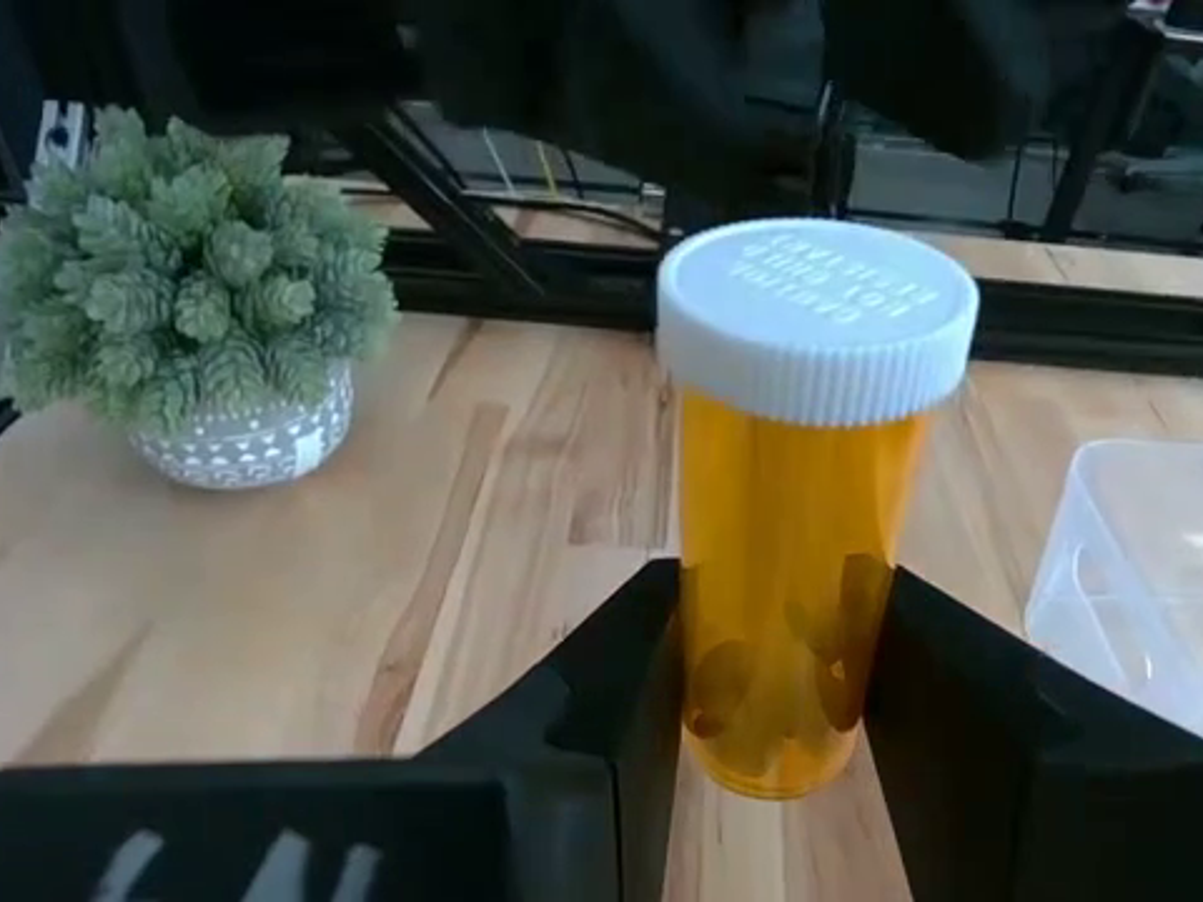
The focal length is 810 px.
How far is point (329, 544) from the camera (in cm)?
33.5
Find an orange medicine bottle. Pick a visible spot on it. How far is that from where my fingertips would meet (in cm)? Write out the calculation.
Where the fingertips would meet: pixel (784, 588), depth ≈ 10.9 cm
Orange medicine bottle: pixel (815, 309), depth ≈ 7.1 cm
Ahead = object depth - fingertip depth = 7.1 - 10.9 = -3.8 cm
Right of the fingertips ≈ -0.1 cm
Down from the fingertips ≈ -3.1 cm
Straight-line distance = sqrt(ahead^2 + right^2 + down^2) = sqrt((-3.8)^2 + (-0.1)^2 + (-3.1)^2) = 4.9 cm
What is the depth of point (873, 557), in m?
0.08
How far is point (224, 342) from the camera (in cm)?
29.1
